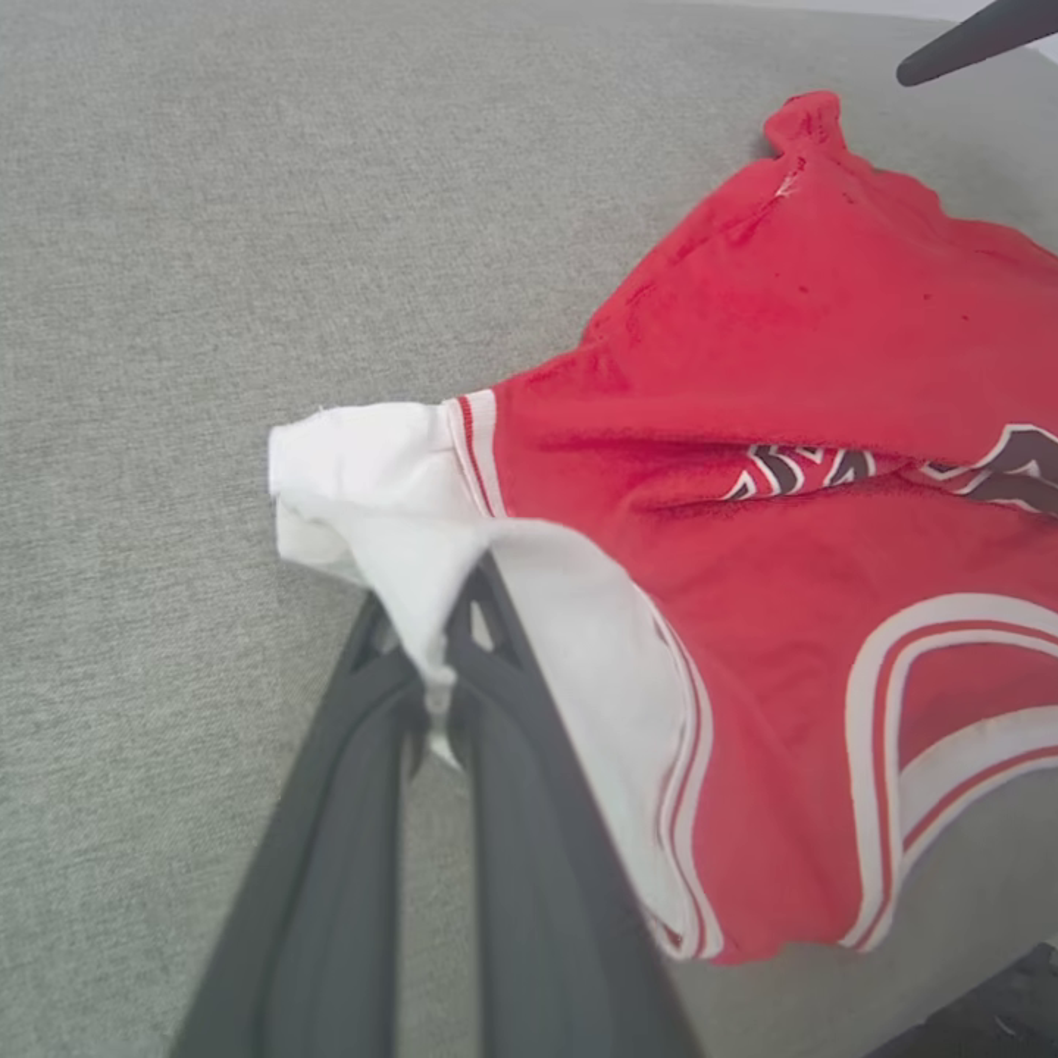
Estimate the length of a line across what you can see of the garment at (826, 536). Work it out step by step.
Real size ≈ 22.2 cm
Edges: (635, 268), (1002, 784)
Apparent size = √((1002 - 635)² + (784 - 268)²) = 633 px
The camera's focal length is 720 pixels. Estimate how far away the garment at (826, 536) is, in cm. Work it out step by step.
Depth = focal length × real size / apparent size = 720 × 22.2 / 633 = 25.3 cm
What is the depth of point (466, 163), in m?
0.31
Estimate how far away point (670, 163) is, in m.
0.34
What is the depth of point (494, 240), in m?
0.29
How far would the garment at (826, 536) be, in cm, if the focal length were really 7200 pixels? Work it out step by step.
Depth = focal length × real size / apparent size = 7200 × 22.2 / 633 = 252.5 cm
